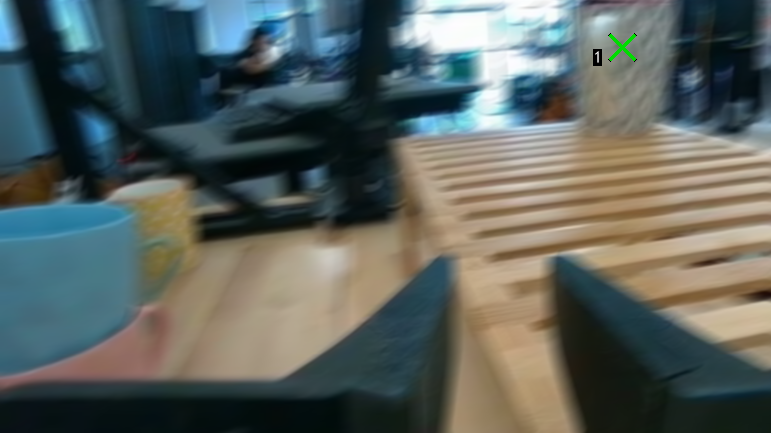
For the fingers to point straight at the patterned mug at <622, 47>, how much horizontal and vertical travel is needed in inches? right: 4.8, up: 0.8
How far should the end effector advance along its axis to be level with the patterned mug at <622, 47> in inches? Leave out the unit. 12.9
